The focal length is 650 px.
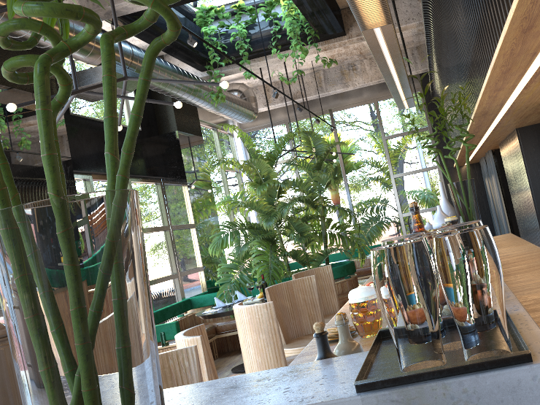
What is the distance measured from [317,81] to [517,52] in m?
10.1

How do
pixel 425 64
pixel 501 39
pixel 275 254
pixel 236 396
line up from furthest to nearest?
pixel 425 64 > pixel 275 254 > pixel 501 39 > pixel 236 396

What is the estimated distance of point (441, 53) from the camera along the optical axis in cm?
785

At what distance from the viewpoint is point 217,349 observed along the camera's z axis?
949cm

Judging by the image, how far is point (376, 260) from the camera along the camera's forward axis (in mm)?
1061

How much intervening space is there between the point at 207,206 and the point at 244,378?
904 cm

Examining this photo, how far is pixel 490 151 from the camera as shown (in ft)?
30.4

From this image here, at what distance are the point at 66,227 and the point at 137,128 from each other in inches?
6.7

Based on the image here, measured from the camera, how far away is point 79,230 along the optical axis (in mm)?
856

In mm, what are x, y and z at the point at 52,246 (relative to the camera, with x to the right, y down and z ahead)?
(-268, 53, 848)

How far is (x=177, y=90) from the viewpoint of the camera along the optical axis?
332 inches

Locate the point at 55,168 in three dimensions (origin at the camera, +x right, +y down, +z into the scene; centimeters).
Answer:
(-27, -4, 85)

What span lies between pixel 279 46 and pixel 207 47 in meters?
1.02

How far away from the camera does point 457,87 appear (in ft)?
20.8

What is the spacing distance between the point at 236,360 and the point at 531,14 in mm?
7107

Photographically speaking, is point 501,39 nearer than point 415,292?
No

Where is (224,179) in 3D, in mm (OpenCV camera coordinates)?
(-869, -444, 12697)

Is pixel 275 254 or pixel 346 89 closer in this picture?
pixel 275 254

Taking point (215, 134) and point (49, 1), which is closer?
point (49, 1)

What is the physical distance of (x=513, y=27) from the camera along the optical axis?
2.26 meters

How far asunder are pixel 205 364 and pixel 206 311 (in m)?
5.05

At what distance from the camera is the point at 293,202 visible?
9.30m

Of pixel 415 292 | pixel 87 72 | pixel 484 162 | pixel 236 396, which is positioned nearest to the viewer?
pixel 415 292
